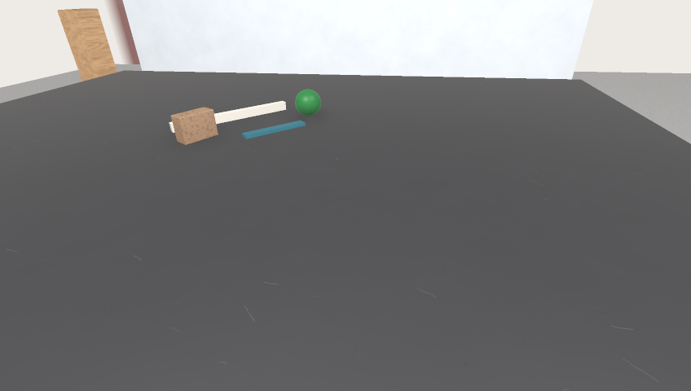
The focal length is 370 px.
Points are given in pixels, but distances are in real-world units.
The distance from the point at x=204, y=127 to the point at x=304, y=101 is 16 centimeters.
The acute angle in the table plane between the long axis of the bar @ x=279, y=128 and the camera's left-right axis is 35 degrees.
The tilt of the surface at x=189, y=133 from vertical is 0 degrees.
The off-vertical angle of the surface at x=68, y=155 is 90 degrees.
